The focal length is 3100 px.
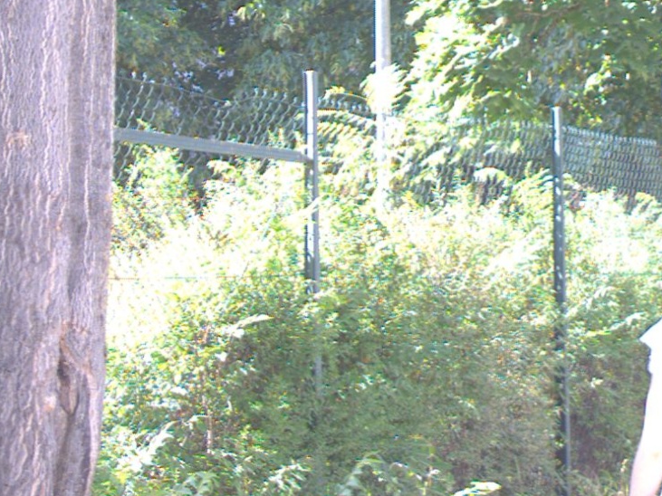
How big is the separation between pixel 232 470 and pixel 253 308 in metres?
0.67

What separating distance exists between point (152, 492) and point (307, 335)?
64.2 inches

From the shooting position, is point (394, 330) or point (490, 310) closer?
point (394, 330)

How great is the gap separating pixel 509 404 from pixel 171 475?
2.50 meters

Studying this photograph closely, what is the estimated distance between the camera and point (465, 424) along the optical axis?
12282 millimetres

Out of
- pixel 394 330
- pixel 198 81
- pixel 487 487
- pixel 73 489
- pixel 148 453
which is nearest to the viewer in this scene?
pixel 73 489

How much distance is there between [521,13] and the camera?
1737 centimetres

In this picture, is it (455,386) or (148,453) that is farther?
(455,386)

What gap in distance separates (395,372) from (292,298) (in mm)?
637

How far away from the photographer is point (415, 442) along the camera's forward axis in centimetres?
1159

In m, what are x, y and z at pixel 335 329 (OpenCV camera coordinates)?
(0.02, 0.29, 11.08)

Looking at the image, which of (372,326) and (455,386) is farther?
(455,386)

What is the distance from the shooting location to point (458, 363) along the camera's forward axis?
465 inches

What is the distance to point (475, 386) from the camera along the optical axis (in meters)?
12.2

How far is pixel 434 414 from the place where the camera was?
39.6ft

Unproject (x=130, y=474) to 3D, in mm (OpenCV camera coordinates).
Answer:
(-647, 729, 10010)

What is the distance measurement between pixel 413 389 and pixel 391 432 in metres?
0.19

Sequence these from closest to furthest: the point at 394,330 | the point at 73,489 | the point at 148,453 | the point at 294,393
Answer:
the point at 73,489 → the point at 148,453 → the point at 294,393 → the point at 394,330

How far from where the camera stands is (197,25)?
94.0ft

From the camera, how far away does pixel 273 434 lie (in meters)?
11.0

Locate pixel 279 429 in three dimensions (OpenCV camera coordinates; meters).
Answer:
(-0.18, 0.64, 10.96)

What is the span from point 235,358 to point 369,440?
98 cm

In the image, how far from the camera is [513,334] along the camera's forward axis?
12.9m
